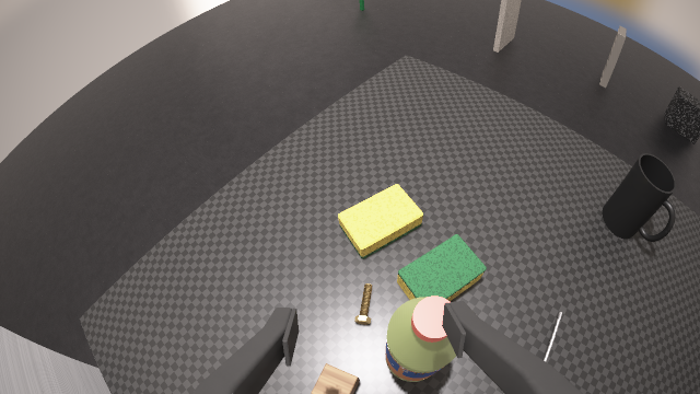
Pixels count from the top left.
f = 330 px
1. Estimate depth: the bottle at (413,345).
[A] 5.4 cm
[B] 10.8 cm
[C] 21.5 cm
C
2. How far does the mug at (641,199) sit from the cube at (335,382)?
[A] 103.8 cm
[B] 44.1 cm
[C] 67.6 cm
B
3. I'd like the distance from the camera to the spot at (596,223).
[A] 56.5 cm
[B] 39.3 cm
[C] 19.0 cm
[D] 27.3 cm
B
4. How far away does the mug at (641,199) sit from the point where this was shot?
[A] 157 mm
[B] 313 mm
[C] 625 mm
B
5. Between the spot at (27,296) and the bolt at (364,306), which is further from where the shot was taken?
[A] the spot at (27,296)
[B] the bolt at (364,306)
A
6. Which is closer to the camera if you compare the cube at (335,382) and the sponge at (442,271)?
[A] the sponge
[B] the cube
B
